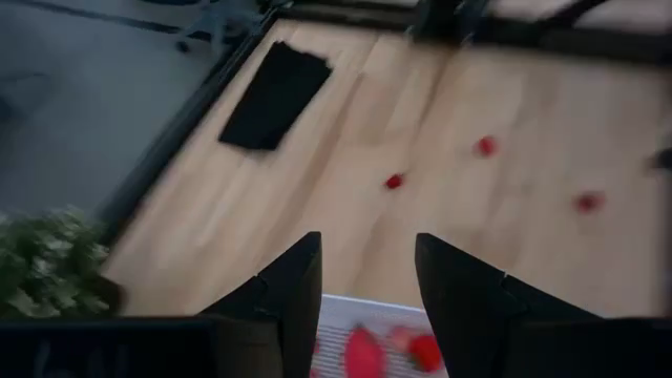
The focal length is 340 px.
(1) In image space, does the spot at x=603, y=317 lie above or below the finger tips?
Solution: below
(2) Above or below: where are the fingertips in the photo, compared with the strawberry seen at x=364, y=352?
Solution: above
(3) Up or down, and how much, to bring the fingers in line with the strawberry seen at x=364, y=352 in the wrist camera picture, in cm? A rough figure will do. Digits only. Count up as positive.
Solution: -23
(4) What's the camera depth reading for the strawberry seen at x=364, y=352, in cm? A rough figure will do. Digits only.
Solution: 37
